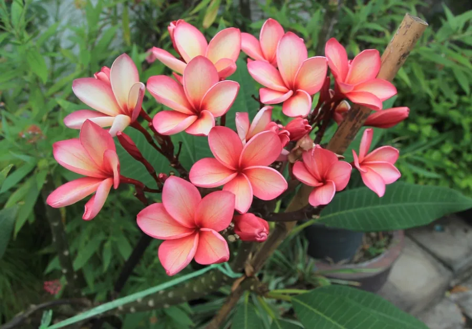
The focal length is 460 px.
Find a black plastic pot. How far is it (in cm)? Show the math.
Location: (332, 243)
Edge pixels: (307, 239), (360, 246)
Size in the image = √((360 − 307)² + (246 − 239)²) = 53 px
True size ≈ 15.8 cm
Distance from the camera = focal length × true size / size in the image = 460 × 15.8 / 53 = 137.1 cm
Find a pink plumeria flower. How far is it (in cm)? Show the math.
Location: (88, 165)
Edge pixels: (82, 217), (96, 124)
Size in the image = √((96 − 82)² + (217 − 124)²) = 94 px
True size ≈ 6.9 cm
Distance from the camera = focal length × true size / size in the image = 460 × 6.9 / 94 = 33.8 cm
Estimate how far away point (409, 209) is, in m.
0.567
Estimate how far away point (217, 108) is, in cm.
35.0
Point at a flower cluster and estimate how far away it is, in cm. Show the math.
Location: (231, 149)
Edge pixels: (63, 165), (404, 107)
Size in the image = √((404 − 63)² + (165 − 107)²) = 346 px
True size ≈ 26.8 cm
Distance from the camera = focal length × true size / size in the image = 460 × 26.8 / 346 = 35.6 cm
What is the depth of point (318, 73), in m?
0.366
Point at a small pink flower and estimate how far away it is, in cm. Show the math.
Location: (188, 225)
Edge pixels: (144, 208), (227, 244)
Size in the image = √((227 − 144)² + (244 − 208)²) = 90 px
True size ≈ 6.5 cm
Distance from the camera = focal length × true size / size in the image = 460 × 6.5 / 90 = 33.2 cm
